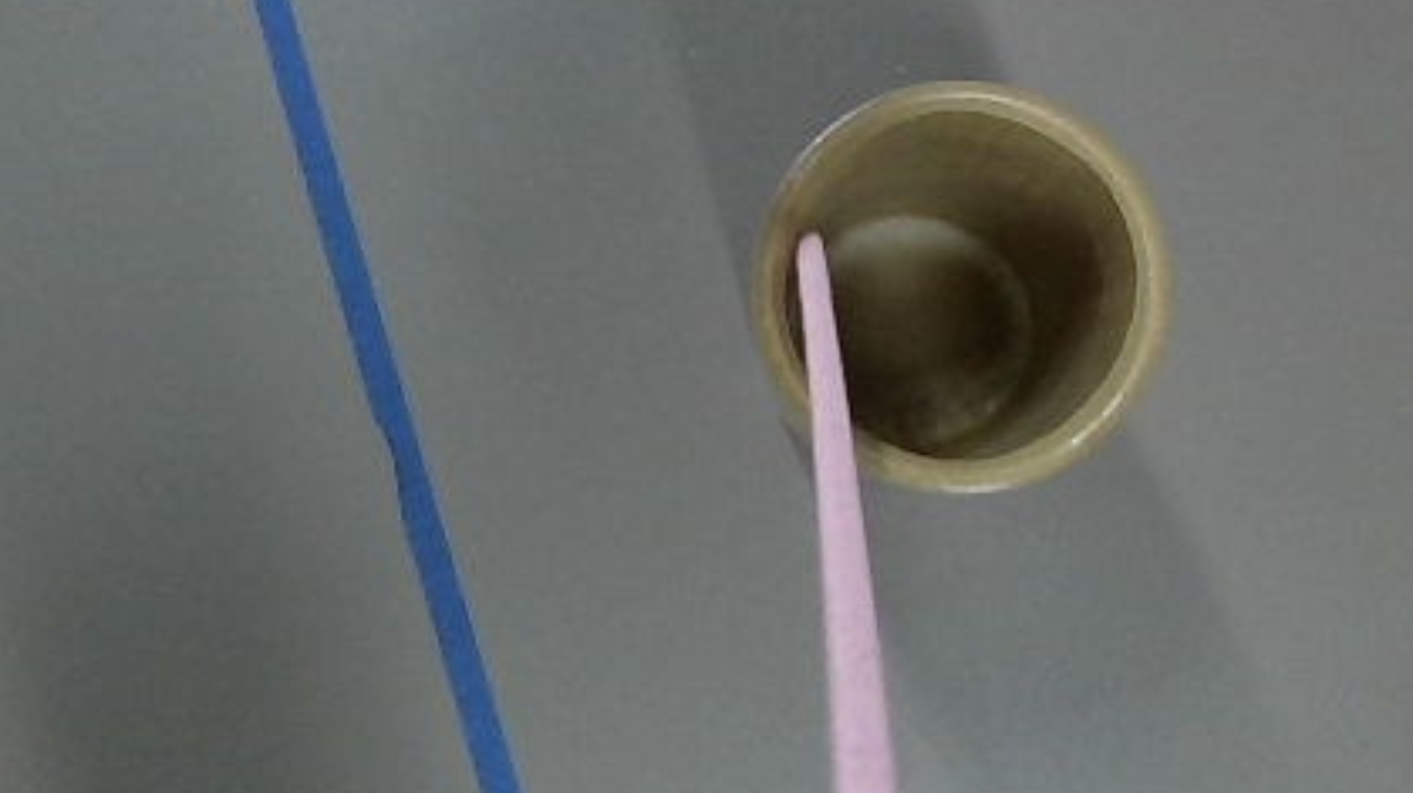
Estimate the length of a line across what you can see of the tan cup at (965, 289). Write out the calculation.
True size ≈ 8.2 cm
Edges: (776, 195), (1141, 377)
Apparent size = √((1141 - 776)² + (377 - 195)²) = 408 px
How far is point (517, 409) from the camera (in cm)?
43.7
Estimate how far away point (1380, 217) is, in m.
0.445
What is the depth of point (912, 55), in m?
0.455
